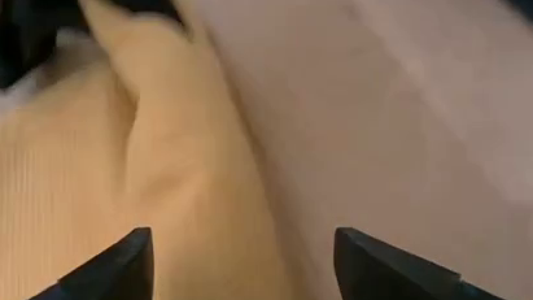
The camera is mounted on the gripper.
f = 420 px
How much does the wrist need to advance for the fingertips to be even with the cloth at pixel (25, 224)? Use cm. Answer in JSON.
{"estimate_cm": 11.3}
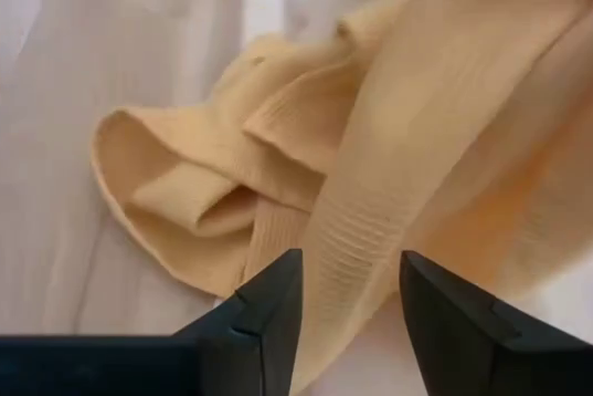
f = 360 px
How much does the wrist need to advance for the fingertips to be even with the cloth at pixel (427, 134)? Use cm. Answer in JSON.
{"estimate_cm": 2.4}
